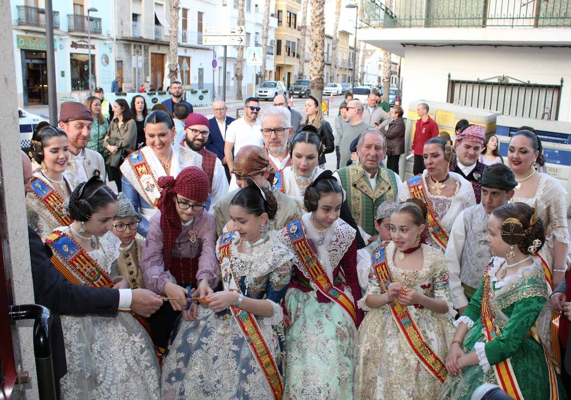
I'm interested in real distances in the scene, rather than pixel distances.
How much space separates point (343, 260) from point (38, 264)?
196 cm

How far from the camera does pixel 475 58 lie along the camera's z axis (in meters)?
13.3

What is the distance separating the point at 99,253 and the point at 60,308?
501 millimetres

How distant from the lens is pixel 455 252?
12.9ft

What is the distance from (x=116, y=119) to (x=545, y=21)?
32.5 feet

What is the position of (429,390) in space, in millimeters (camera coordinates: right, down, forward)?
(897, 1189, 3243)

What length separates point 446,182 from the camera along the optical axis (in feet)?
14.7

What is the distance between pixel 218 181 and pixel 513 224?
2988 millimetres

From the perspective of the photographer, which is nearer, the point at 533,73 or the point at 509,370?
the point at 509,370

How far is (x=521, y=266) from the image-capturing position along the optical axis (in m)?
3.04

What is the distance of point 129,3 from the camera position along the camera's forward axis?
38.8 meters

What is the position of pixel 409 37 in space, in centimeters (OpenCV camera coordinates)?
(322, -421, 1362)

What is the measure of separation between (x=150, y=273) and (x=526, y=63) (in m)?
12.0

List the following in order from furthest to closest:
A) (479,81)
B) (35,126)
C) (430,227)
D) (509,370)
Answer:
(479,81) > (35,126) > (430,227) > (509,370)

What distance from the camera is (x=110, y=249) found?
3.38m

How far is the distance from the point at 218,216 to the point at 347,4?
30207 millimetres

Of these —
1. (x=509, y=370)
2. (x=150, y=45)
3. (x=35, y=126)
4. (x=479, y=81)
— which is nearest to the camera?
(x=509, y=370)

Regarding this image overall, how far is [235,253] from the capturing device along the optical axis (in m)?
3.37

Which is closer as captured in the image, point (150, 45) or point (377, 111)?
point (377, 111)

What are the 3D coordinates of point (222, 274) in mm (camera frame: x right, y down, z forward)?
(-410, 486, 3439)

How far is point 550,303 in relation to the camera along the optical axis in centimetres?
327

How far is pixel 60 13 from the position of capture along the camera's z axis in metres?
33.5
